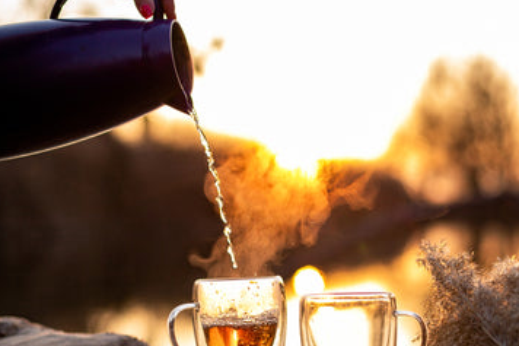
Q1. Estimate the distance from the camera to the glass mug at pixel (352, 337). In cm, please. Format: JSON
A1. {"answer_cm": 83.0}

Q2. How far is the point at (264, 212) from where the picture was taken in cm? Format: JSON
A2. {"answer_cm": 137.2}

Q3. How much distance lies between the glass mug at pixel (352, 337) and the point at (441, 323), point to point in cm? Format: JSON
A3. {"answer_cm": 8.2}

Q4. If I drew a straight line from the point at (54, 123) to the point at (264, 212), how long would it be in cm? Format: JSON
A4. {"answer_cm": 49.0}

